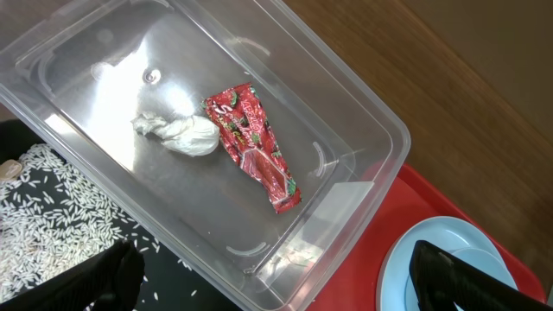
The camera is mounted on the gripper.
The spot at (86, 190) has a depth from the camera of 25 centimeters.
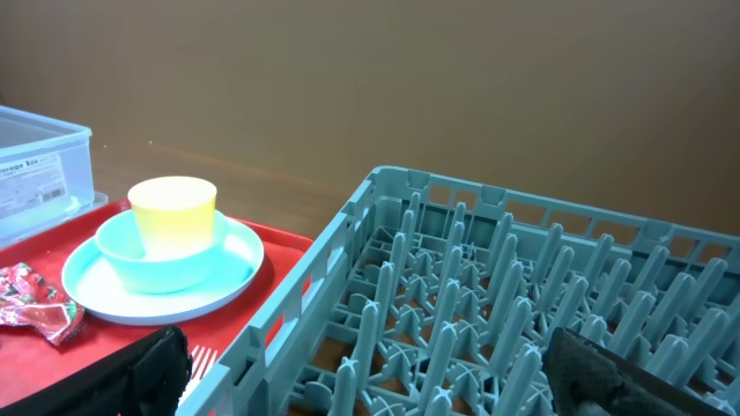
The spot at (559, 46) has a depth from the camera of 48 centimeters.
